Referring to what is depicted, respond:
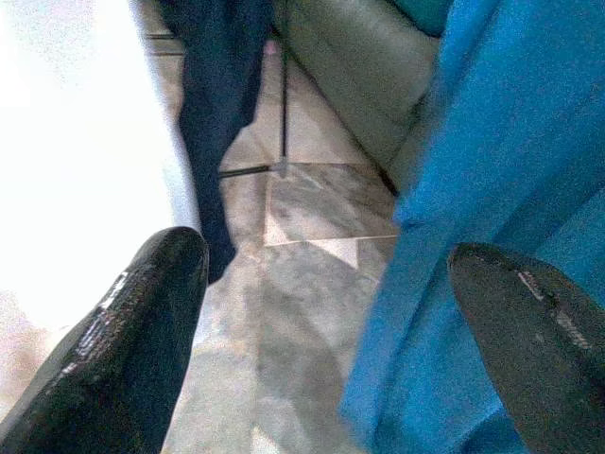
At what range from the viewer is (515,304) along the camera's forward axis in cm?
7.5

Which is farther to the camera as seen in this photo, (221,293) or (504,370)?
(221,293)

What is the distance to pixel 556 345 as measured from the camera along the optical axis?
64mm

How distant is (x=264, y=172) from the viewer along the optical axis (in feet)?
3.50

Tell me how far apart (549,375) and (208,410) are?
2.356ft

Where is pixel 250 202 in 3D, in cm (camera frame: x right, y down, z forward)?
(-14.1, -6.3, 99.0)

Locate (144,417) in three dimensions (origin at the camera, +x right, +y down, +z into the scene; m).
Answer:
(-0.027, 0.032, 0.064)

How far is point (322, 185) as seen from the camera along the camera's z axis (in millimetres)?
1086

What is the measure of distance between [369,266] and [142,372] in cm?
91.5

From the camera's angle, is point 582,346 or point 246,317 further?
point 246,317

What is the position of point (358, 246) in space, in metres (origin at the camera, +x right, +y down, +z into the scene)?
(0.138, 0.050, 0.985)

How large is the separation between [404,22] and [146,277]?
101.4cm

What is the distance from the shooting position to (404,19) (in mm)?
914

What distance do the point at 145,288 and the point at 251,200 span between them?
93.7 centimetres

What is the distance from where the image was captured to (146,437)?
66 millimetres

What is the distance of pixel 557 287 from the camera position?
7.0 centimetres

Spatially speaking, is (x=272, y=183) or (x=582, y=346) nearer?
(x=582, y=346)

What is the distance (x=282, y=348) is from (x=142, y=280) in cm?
75.2

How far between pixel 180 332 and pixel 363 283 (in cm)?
86.8

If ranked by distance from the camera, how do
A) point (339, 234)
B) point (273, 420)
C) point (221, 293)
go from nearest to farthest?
1. point (273, 420)
2. point (221, 293)
3. point (339, 234)

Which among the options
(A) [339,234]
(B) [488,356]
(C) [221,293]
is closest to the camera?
(B) [488,356]

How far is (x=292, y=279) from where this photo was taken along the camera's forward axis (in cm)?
88.2

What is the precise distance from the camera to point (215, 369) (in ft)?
2.38
